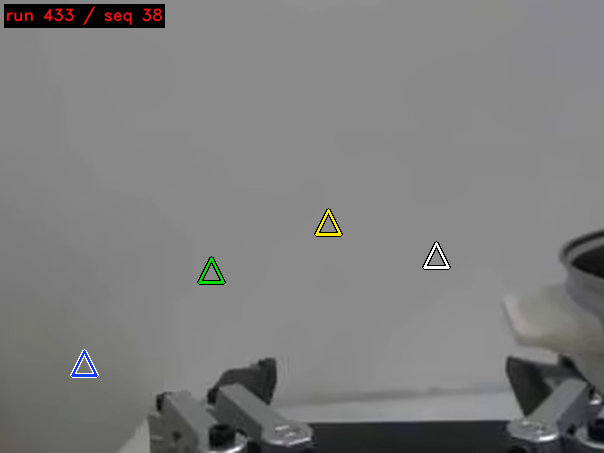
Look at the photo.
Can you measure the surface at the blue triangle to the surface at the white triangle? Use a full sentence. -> The surface at the white triangle lies at a distance from the surface at the blue triangle of about 0.449 m.
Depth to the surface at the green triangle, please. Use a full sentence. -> The distance from the camera to the surface at the green triangle comes out to 0.689 m.
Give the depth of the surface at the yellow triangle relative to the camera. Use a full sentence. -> The depth at the surface at the yellow triangle is 0.660 m.
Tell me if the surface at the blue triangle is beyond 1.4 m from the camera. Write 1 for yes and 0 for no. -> 0
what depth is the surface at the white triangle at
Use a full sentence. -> The surface at the white triangle is at a depth of 0.646 m.
